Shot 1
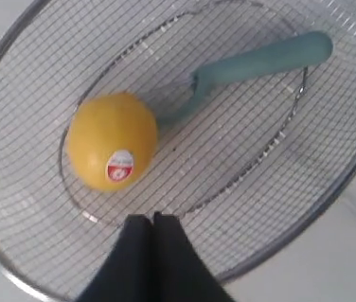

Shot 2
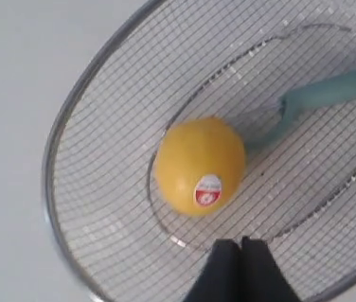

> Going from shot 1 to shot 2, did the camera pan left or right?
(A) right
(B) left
B
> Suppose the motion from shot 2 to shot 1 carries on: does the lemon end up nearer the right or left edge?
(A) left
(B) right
A
